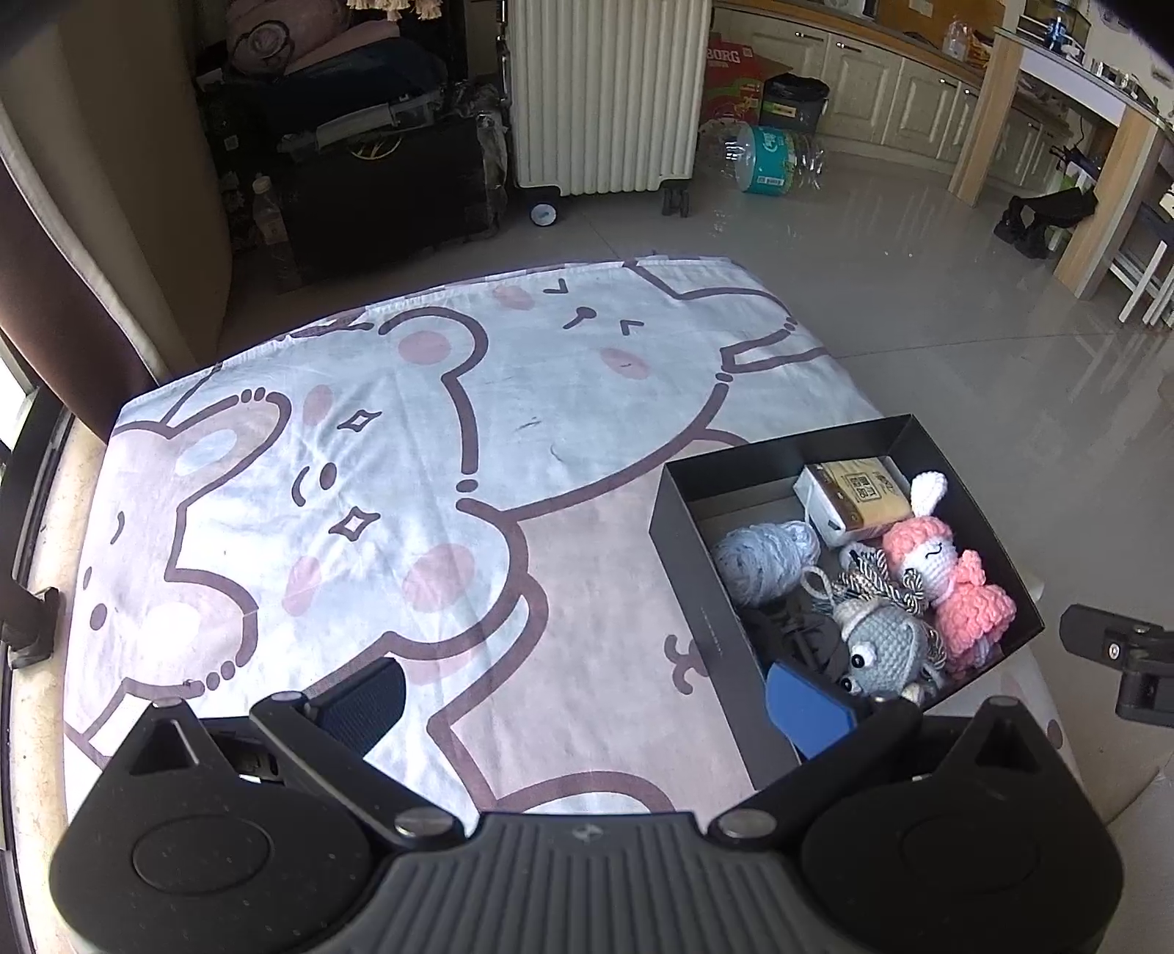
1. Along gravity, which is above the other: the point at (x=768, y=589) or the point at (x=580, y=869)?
It's the point at (x=580, y=869).
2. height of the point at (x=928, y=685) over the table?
It's 51 mm up.
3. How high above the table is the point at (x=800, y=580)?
It's 32 mm up.
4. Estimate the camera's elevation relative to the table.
The camera is at 296 mm.
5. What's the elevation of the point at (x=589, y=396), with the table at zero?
Its height is 0 mm.
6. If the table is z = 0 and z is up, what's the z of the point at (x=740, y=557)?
It's 44 mm up.
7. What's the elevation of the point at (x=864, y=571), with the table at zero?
It's 37 mm up.
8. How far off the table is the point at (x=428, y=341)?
It's 0 mm up.
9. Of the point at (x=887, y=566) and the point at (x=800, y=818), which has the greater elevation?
It's the point at (x=800, y=818).
